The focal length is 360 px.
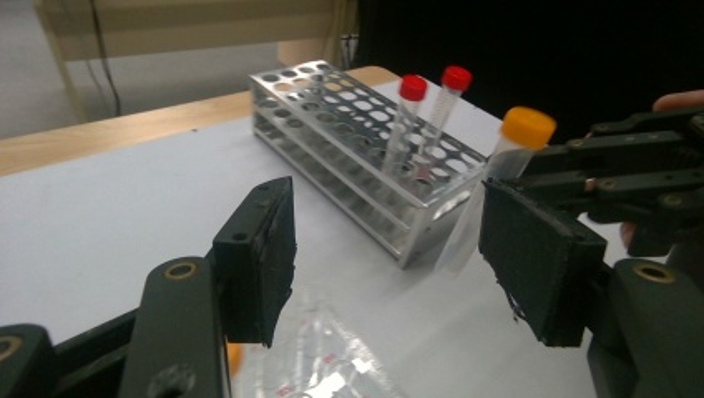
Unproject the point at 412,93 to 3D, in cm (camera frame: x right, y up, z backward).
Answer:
(4.4, 7.8, -26.4)

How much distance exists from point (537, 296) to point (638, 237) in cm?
11.6

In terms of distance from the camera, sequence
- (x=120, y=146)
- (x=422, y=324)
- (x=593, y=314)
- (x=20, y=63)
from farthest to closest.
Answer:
(x=20, y=63), (x=120, y=146), (x=422, y=324), (x=593, y=314)

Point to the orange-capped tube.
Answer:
(507,178)

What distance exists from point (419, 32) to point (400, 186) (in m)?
1.28

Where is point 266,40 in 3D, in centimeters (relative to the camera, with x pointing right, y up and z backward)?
(-38.9, 72.3, -163.4)

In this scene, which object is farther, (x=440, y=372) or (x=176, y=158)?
(x=176, y=158)

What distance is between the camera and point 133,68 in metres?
2.06

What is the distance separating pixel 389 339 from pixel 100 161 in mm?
325

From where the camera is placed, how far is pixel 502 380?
244mm

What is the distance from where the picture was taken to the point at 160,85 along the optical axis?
1.95 metres

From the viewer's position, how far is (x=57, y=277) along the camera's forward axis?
25.7 cm

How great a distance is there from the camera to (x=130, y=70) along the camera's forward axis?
2.03 metres

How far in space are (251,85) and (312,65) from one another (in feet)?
0.27

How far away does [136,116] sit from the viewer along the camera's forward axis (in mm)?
457

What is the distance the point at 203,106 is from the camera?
49.9 centimetres

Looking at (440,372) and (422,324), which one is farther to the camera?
(422,324)

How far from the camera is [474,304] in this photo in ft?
0.94
